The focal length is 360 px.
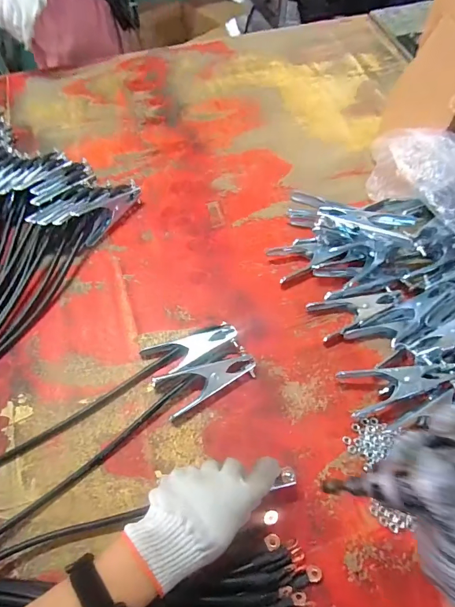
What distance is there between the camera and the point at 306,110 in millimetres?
822

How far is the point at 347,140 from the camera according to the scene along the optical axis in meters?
0.785

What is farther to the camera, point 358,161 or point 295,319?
point 358,161

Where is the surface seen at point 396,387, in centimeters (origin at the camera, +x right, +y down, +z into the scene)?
(20.9, 11.0, 46.3)

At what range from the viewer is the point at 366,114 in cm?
81.7

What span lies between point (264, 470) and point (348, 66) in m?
0.925

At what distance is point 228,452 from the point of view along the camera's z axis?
0.428m

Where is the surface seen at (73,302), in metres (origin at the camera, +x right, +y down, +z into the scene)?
(-0.248, 0.001, 0.552)

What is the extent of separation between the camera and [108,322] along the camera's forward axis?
21.00 inches

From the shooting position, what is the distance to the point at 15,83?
87.4cm

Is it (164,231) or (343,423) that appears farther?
(164,231)

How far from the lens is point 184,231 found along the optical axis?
0.637 m

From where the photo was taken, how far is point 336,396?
0.484 metres

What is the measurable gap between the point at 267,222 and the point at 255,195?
0.068m

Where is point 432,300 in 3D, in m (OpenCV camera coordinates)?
(0.278, 0.002, 0.531)

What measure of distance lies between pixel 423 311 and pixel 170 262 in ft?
1.233

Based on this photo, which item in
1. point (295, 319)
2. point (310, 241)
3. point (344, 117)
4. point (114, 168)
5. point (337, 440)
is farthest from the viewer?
point (344, 117)

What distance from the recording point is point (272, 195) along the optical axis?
69.2cm

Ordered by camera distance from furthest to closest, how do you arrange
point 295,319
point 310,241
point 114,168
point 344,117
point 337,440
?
point 344,117 → point 114,168 → point 310,241 → point 295,319 → point 337,440

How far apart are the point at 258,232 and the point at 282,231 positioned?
41 mm

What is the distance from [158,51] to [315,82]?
0.391 m

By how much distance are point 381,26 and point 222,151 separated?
1.870ft

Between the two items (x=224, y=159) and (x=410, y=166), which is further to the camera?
(x=224, y=159)
